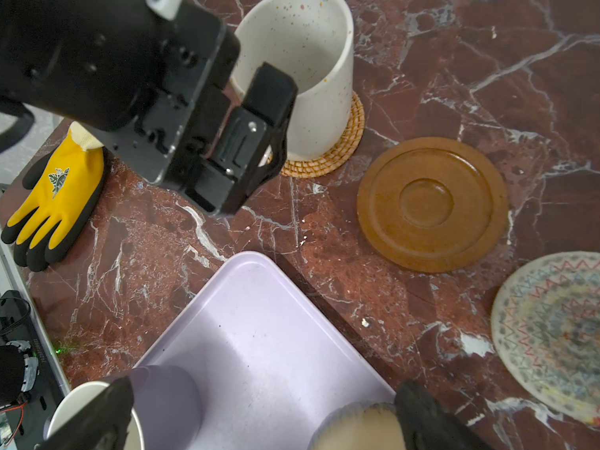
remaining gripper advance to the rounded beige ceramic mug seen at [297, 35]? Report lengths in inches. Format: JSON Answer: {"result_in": 8.2}
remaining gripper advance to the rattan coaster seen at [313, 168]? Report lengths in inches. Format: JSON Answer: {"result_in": 7.9}
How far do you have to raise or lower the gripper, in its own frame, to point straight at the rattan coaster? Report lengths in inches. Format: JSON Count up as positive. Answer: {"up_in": 1.1}
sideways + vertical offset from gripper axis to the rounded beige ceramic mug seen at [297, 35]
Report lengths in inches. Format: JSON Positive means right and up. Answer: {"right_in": 1.1, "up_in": 5.1}
